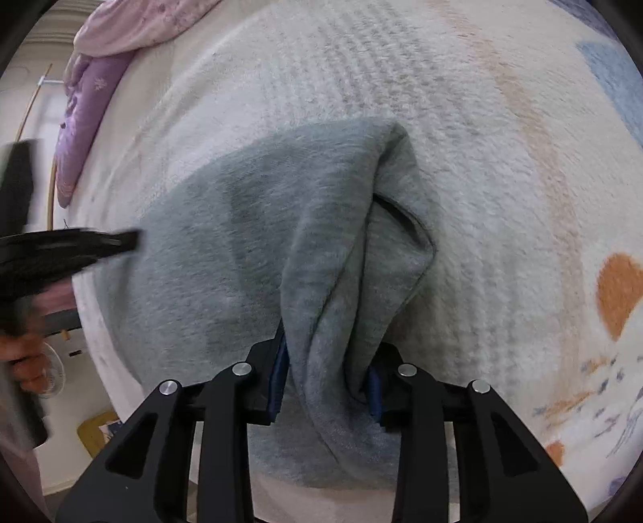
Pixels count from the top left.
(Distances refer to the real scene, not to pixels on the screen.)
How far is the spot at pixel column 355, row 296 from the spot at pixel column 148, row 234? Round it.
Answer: That's roughly 16 cm.
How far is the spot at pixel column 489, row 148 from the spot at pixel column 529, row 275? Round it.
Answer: That's roughly 7 cm.
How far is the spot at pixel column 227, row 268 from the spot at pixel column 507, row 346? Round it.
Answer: That's roughly 16 cm.
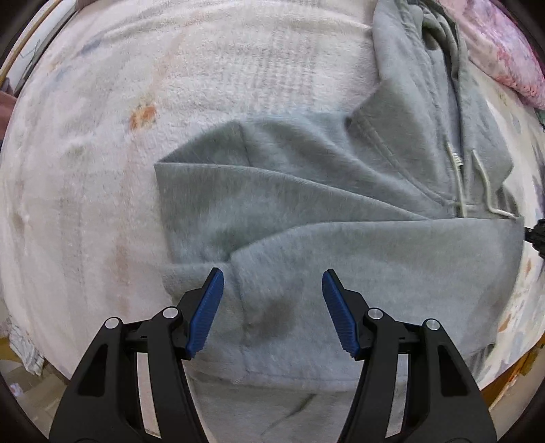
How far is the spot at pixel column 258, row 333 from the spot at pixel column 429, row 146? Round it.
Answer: That's roughly 21 cm.
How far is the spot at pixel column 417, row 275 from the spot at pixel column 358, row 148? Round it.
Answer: That's roughly 12 cm.
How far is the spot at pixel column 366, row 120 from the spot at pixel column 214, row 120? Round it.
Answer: That's roughly 12 cm.
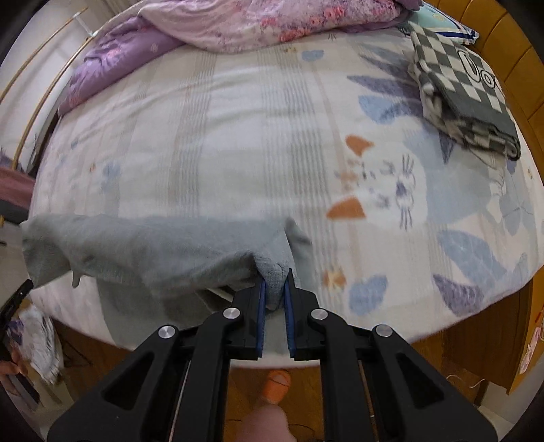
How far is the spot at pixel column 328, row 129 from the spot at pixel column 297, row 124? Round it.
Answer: That's roughly 6 cm.
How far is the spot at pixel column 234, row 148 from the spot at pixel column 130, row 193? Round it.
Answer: That's roughly 24 cm.
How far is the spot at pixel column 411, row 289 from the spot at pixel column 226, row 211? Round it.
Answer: That's roughly 33 cm.
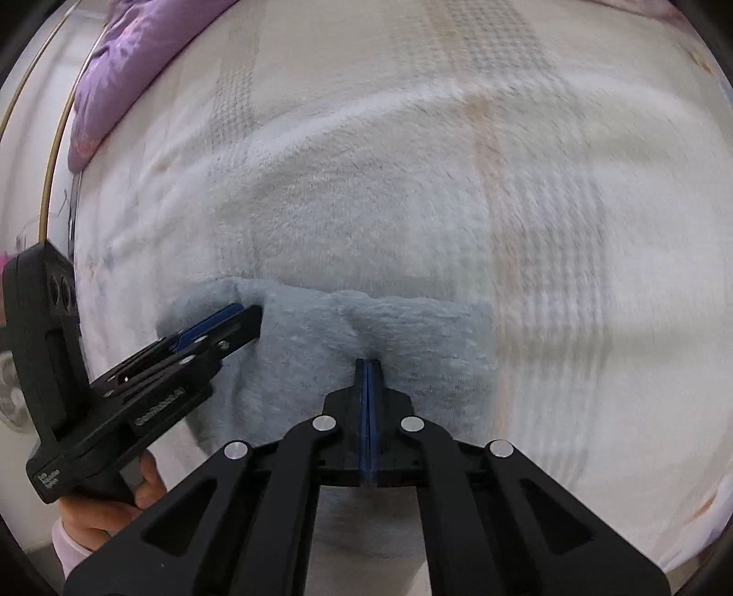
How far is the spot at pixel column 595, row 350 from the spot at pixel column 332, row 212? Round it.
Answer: That's roughly 18 cm.
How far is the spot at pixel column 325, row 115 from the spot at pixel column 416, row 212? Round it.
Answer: That's roughly 9 cm.
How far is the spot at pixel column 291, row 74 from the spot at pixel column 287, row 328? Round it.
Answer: That's roughly 20 cm.
